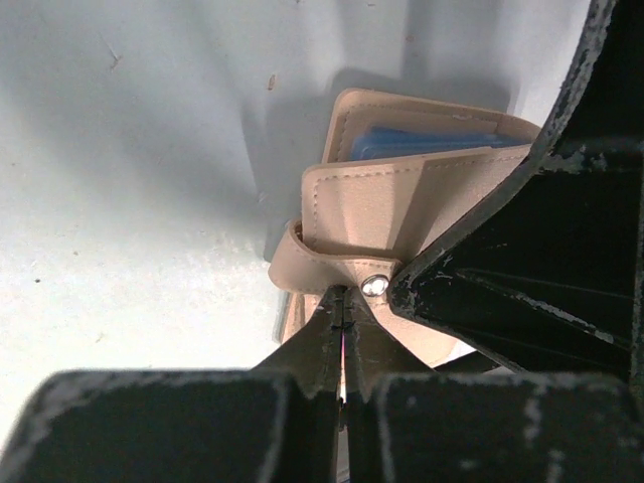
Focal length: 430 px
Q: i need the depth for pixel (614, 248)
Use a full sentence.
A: The distance from the camera to pixel (614, 248) is 8 cm.
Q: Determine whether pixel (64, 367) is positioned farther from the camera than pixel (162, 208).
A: Yes
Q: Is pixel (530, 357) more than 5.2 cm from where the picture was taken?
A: Yes
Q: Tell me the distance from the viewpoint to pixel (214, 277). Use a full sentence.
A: The z-distance from the camera to pixel (214, 277) is 14 cm.
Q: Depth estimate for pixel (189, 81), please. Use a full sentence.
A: In camera coordinates, pixel (189, 81) has a depth of 11 cm.
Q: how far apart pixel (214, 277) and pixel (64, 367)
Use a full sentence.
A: The 3D distance between pixel (214, 277) and pixel (64, 367) comes to 6 cm.
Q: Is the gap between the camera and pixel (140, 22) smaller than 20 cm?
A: Yes
